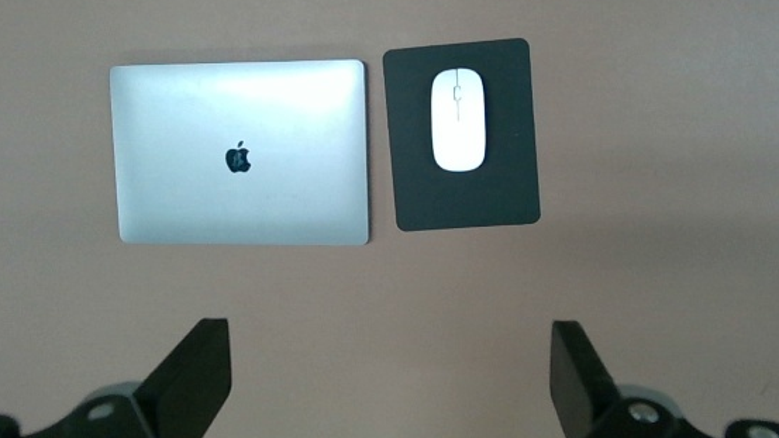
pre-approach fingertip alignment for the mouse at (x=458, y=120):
Right 1.9 inches, up 1.9 inches
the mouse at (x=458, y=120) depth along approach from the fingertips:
17.4 inches
